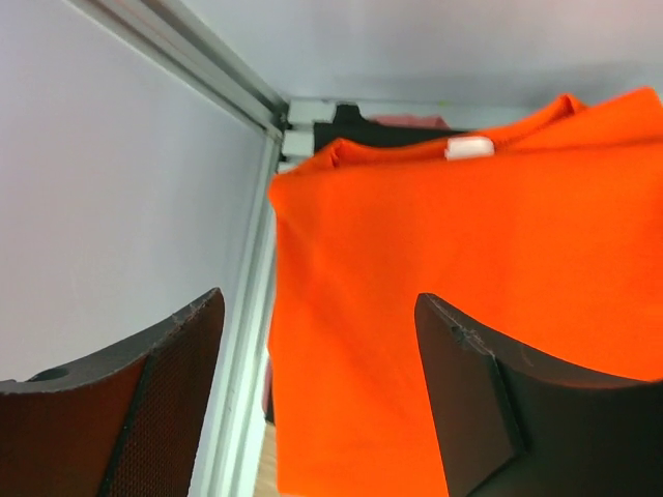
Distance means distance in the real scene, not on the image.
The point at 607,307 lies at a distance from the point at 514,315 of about 0.04 m.
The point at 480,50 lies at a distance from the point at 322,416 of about 0.23 m.
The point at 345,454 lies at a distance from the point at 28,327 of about 0.19 m.
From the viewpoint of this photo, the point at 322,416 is 0.23 m away.
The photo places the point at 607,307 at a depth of 0.19 m.
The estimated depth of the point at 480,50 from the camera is 0.24 m.
